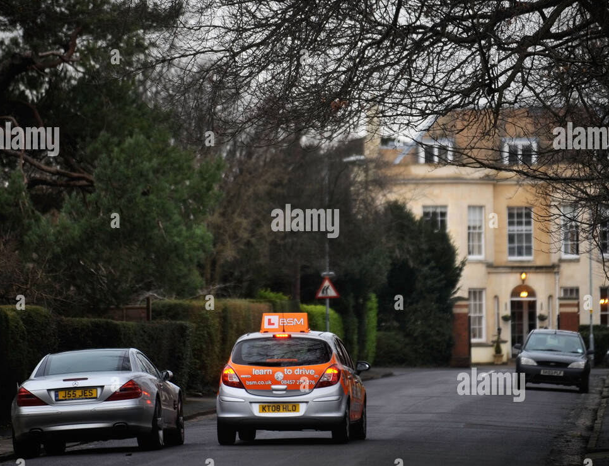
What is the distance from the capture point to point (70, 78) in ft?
105

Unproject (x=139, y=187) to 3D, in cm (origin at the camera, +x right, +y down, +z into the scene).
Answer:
(-367, -101, 2871)

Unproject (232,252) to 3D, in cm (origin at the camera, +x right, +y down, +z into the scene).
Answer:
(-243, 68, 4400)

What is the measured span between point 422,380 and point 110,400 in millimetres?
28458

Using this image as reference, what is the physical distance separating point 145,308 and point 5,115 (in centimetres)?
618

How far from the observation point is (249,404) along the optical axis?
17.6 m

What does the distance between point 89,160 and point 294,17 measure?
17.7 meters

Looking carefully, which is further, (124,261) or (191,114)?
(124,261)

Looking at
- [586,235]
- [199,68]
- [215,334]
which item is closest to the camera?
[199,68]

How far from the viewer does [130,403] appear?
16645 millimetres

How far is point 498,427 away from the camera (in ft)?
73.0

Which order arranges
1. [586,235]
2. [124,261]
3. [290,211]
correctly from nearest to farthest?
1. [586,235]
2. [124,261]
3. [290,211]

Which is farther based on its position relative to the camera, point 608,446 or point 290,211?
point 290,211

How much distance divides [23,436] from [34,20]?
971 centimetres

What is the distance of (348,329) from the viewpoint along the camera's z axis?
52639 mm

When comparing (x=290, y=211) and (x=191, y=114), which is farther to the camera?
(x=290, y=211)

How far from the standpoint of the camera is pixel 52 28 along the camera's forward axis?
29.2 m

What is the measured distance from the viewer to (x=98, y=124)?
105 ft

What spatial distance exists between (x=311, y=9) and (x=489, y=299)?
56.7 meters

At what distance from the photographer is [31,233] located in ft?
89.3

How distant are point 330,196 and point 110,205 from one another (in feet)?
64.9

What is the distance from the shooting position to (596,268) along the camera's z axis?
70.0 metres

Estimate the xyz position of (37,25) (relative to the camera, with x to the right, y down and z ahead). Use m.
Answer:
(-5.50, -4.28, 26.72)
